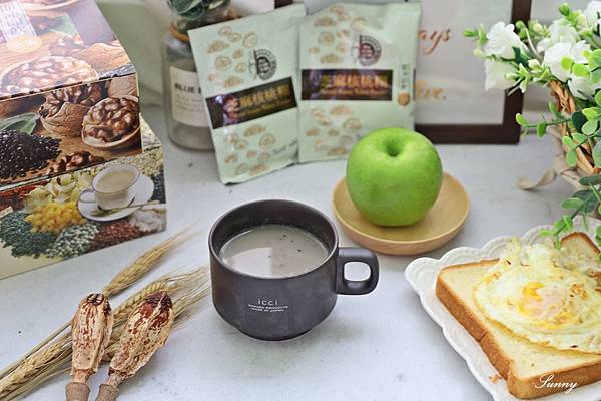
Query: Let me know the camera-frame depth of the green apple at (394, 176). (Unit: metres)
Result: 1.017
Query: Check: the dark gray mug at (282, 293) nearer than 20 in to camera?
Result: No
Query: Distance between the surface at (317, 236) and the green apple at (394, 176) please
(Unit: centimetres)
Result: 8.7
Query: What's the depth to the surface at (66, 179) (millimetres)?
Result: 995
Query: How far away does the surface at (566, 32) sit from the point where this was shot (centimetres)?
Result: 100.0
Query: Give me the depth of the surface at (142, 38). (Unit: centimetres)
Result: 118.6
